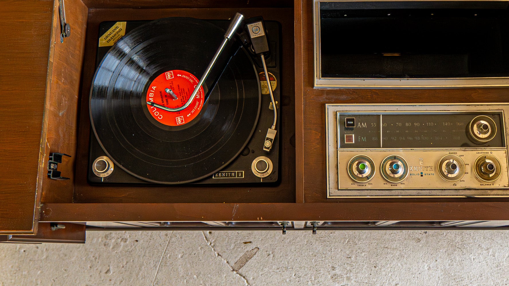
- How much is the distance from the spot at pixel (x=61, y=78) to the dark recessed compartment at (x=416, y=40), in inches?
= 24.9
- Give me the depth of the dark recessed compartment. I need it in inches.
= 48.3
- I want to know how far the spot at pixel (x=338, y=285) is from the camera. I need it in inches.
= 51.0
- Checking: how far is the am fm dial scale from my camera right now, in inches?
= 44.5
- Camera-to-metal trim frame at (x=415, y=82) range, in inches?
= 45.7
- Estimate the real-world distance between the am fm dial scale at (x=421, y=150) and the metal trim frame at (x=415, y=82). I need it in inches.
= 4.7
